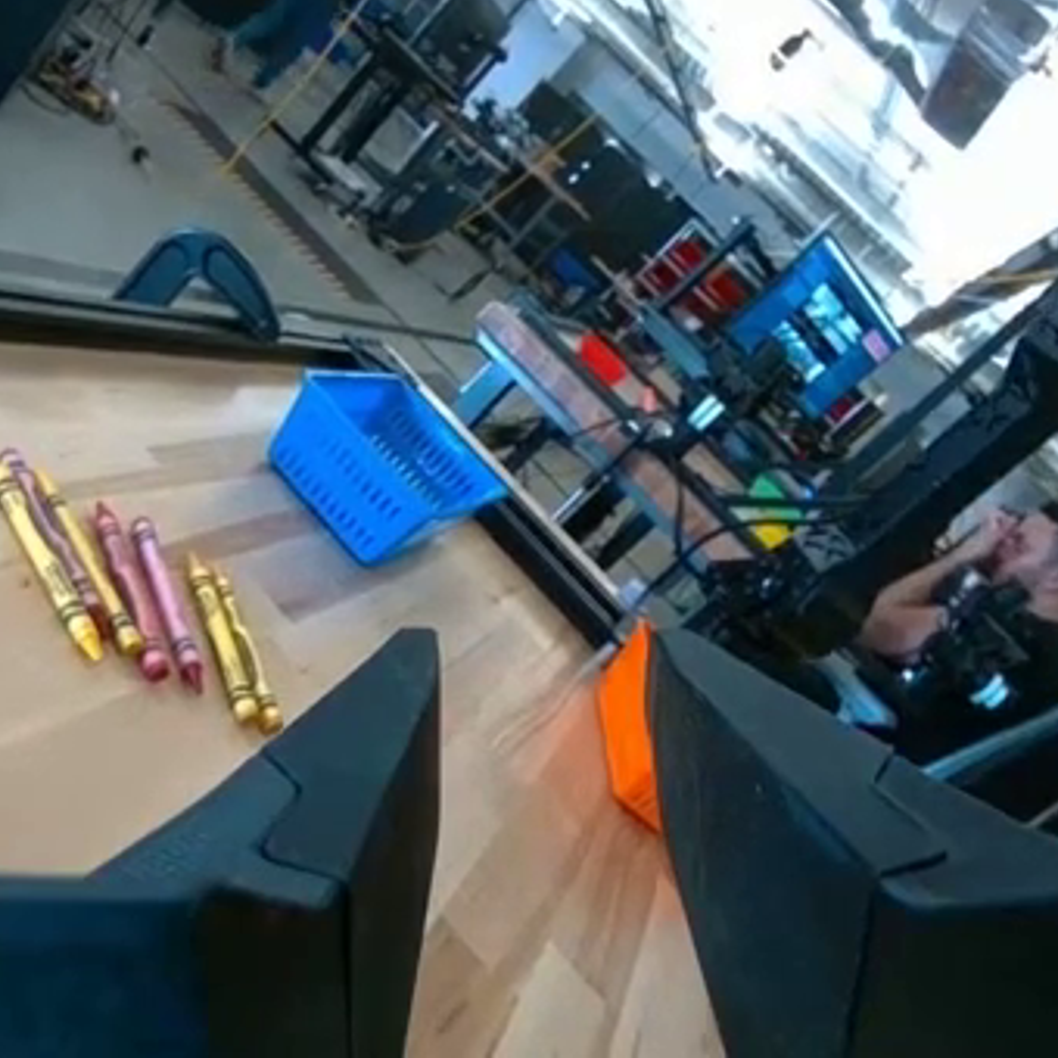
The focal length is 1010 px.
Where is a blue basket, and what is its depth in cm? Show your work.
Position in the image: (371, 455)
Endpoints: (306, 382), (434, 527)
Size in pixels = √((434 - 306)² + (527 - 382)²) = 193 px
Real size ≈ 10.5 cm
Distance from the camera = focal length × real size / size in pixels = 1010 × 10.5 / 193 = 54.9 cm
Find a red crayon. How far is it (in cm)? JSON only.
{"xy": [122, 564], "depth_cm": 39.6}
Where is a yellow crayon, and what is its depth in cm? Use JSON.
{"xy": [73, 617], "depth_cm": 35.2}
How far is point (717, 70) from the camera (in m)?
4.181
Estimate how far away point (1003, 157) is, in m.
3.963
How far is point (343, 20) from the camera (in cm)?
449.9
